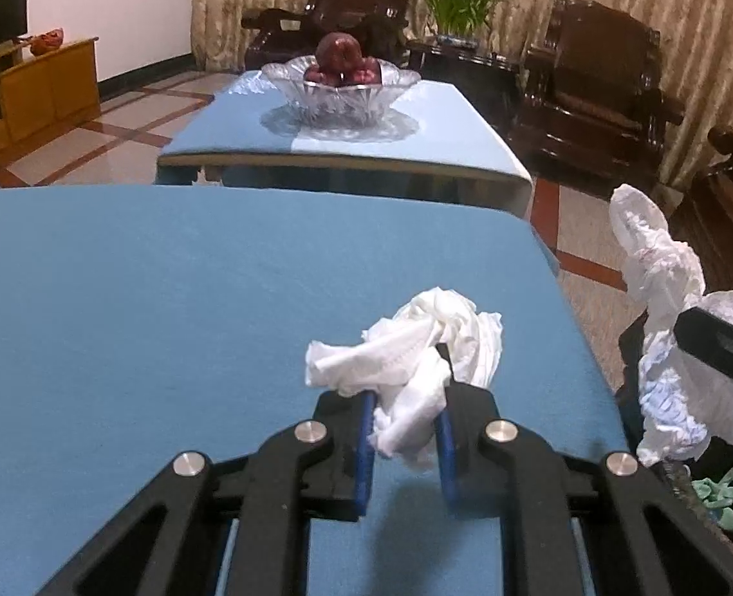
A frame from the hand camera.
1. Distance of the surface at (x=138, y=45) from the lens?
8.0 ft
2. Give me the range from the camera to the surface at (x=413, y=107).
2.4 ft
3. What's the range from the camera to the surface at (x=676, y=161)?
6.3 ft
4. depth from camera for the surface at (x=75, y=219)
1.2 ft
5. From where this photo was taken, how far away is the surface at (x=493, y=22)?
6.5 ft
